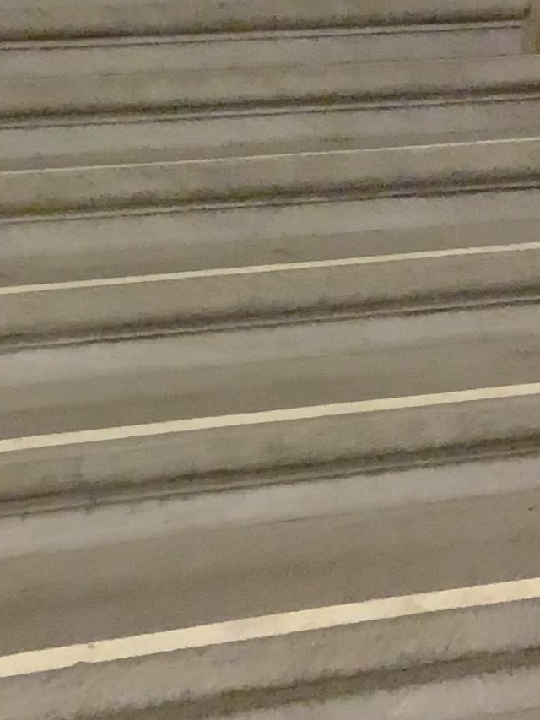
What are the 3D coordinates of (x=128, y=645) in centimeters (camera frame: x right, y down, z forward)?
(-16, 32, 156)

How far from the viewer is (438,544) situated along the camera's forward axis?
183 cm

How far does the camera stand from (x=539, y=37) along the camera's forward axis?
310 cm

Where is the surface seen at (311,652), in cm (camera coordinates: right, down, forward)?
(5, 33, 159)

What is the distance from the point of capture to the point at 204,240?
91.7 inches

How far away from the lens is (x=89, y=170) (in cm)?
246

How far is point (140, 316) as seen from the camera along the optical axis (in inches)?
84.3

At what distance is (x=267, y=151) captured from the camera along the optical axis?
102 inches

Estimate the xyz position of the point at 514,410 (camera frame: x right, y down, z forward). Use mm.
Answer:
(354, 73, 1997)

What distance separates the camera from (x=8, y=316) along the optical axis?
6.95 ft

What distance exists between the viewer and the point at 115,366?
2043mm

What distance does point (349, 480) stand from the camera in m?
1.93
